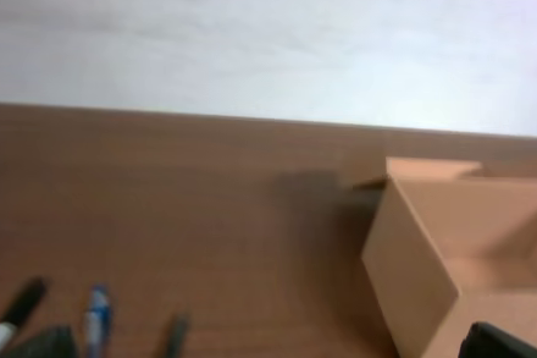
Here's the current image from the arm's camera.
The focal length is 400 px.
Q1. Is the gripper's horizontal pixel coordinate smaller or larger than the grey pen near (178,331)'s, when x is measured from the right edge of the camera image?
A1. Smaller.

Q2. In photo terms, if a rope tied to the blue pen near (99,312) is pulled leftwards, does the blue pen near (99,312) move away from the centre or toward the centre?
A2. Away from the centre.

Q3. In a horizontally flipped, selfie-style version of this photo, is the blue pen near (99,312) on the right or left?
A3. Right.

